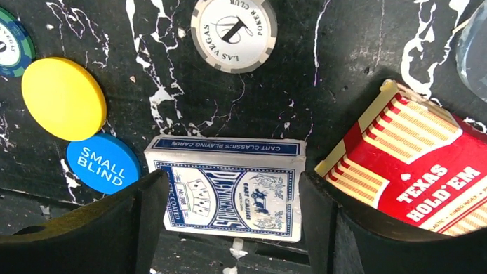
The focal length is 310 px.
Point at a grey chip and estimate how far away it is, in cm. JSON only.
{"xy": [234, 19], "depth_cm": 13.6}
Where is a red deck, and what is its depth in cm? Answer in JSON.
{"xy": [441, 173], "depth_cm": 14.5}
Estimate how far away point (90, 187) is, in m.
0.22
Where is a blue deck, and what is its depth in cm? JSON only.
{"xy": [227, 197], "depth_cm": 18.0}
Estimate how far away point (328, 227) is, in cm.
9.9
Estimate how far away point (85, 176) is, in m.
0.21
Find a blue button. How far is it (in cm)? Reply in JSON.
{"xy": [102, 164], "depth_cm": 20.1}
